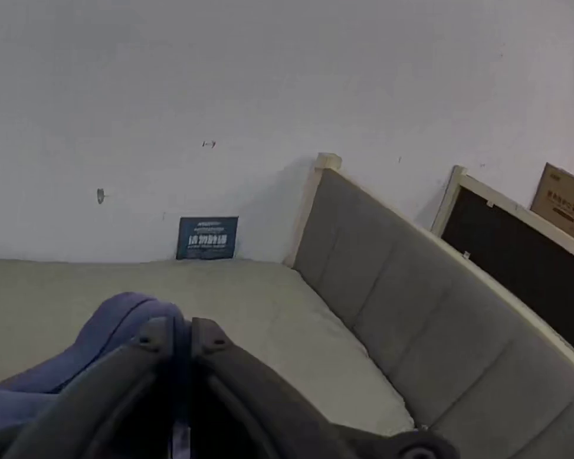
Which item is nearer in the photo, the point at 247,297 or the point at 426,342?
the point at 426,342

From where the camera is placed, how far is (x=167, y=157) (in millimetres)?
783

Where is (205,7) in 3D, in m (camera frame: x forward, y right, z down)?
(0.639, -0.163, -0.509)

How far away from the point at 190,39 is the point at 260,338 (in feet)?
2.285

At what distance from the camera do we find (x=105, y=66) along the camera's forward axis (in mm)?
596

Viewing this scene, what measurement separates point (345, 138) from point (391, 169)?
0.282m

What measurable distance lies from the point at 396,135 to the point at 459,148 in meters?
0.485

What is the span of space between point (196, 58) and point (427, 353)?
802mm

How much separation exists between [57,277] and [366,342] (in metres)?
0.745

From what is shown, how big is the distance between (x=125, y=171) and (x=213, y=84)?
1.021 feet

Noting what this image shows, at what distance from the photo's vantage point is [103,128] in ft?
2.179

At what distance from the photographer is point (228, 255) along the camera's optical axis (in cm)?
101.2

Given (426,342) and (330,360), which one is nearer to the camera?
(426,342)

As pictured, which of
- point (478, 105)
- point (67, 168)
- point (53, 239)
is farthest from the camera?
point (478, 105)

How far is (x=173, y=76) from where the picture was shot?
687 mm

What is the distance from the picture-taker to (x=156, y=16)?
596mm

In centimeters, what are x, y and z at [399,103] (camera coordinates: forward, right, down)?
(108.6, 40.7, -40.9)

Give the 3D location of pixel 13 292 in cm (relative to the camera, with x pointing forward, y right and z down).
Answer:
(57.5, -59.5, 17.2)

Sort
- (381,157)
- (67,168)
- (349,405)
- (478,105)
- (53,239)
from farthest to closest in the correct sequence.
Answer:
(478,105), (381,157), (53,239), (67,168), (349,405)

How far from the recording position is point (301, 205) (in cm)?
103.1

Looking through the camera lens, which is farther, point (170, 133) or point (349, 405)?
point (170, 133)

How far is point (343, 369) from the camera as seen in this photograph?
68.0cm

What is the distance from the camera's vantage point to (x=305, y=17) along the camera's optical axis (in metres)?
0.774
